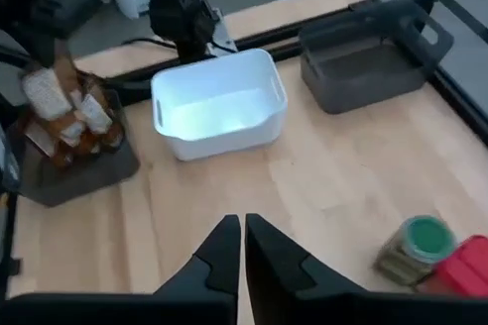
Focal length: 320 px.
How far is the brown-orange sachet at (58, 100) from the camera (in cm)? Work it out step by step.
Physical size ~ 6.7 cm
Edges: (33, 111), (81, 91)
Apparent size = sqrt((81 - 33)**2 + (111 - 91)**2) = 52 px
Distance from the camera = focal length * physical size / apparent size = 320 * 6.7 / 52 = 41.2 cm
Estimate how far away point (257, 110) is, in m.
0.552
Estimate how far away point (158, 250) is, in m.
0.457
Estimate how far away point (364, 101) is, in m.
0.511
